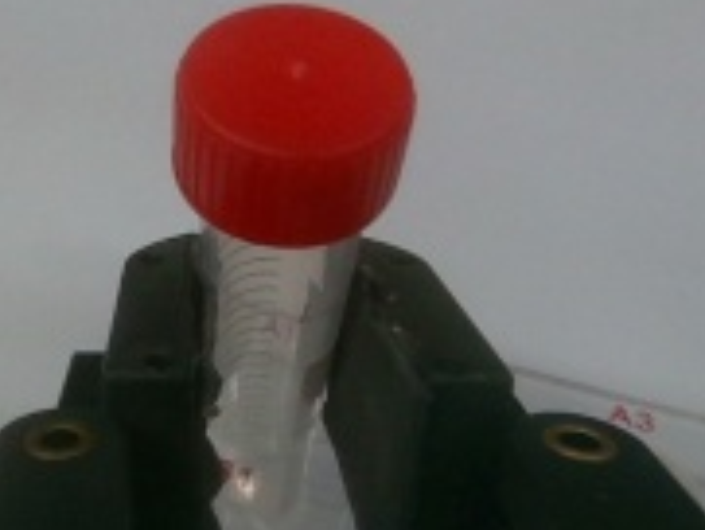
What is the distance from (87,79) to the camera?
0.806 ft

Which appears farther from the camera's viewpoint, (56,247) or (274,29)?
(56,247)

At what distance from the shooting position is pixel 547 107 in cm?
25.9

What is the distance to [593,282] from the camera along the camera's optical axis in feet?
0.733

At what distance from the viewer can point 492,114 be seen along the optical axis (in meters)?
0.255

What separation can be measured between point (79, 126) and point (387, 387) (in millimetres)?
182

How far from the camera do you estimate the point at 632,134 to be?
10.07 inches

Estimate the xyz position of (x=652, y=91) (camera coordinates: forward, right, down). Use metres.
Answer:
(0.268, 0.085, -0.051)

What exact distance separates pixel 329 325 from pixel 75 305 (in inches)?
5.24

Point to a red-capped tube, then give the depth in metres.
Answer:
(290, 126), 0.057 metres

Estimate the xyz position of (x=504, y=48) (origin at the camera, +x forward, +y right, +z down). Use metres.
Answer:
(0.273, 0.045, -0.066)

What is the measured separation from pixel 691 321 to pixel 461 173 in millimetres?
66

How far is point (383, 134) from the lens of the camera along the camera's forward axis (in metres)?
0.058

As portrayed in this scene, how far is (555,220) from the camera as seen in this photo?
23.4cm

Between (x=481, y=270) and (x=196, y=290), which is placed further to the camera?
(x=481, y=270)

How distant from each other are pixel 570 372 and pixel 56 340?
0.393ft

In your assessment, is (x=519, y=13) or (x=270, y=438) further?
(x=519, y=13)

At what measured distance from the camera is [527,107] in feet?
0.846
